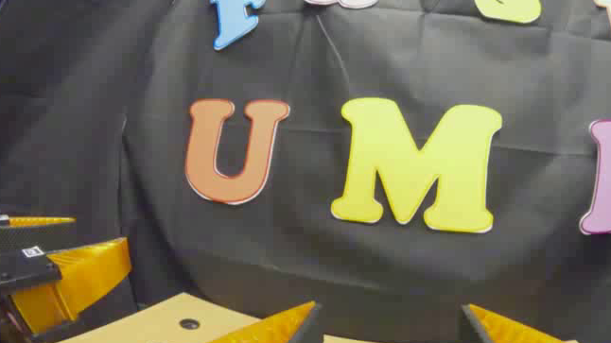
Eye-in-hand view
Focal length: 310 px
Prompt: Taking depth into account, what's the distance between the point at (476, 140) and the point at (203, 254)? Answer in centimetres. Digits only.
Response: 74

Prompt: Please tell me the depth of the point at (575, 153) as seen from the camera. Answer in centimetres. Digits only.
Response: 46

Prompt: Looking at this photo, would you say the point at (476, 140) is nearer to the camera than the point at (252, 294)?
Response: yes

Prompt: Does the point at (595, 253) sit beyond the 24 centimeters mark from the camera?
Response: yes

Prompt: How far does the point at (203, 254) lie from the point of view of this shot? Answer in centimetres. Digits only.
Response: 76

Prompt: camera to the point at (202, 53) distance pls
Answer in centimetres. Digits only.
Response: 82

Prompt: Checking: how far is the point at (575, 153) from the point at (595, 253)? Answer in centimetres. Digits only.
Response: 28

